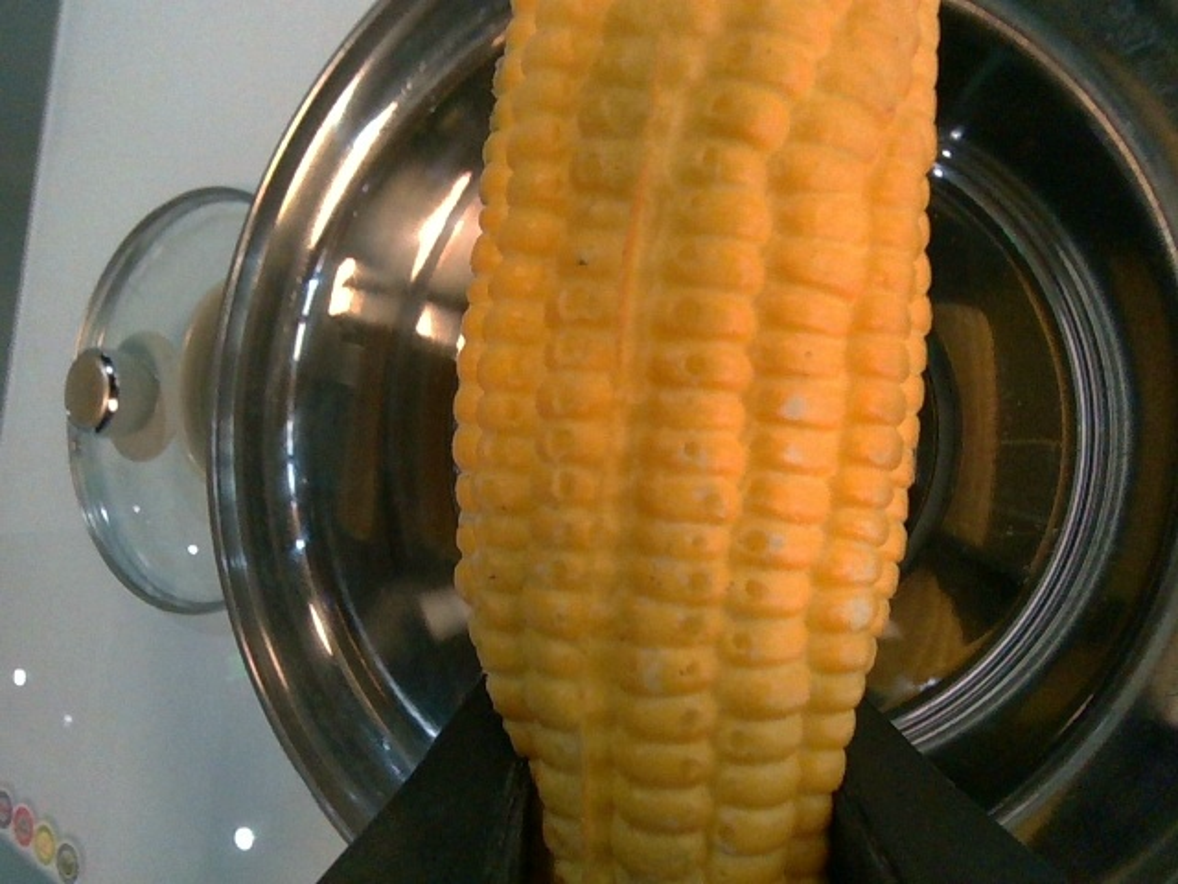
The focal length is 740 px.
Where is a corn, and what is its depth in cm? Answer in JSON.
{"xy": [696, 321], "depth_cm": 6.2}
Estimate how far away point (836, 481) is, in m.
0.066
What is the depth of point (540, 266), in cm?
6.8
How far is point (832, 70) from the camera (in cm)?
6.3
